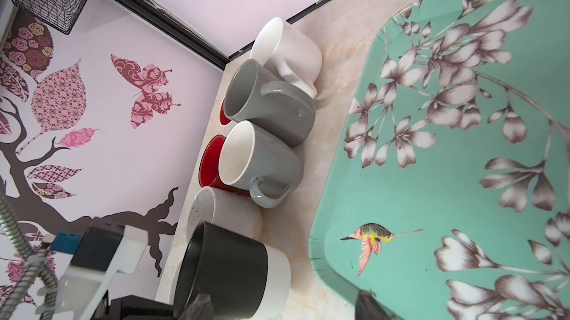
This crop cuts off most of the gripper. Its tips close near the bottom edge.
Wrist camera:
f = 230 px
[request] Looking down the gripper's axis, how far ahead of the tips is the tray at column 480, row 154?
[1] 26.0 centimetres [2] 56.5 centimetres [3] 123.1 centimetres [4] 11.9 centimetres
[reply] [4] 11.9 centimetres
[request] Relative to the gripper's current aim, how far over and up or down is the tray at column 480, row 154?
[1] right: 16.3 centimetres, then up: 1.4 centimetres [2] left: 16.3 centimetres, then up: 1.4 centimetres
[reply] [1] right: 16.3 centimetres, then up: 1.4 centimetres
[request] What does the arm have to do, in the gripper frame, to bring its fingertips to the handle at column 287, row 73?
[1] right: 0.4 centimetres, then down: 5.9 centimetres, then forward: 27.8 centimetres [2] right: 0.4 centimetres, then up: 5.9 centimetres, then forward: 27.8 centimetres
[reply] [2] right: 0.4 centimetres, then up: 5.9 centimetres, then forward: 27.8 centimetres
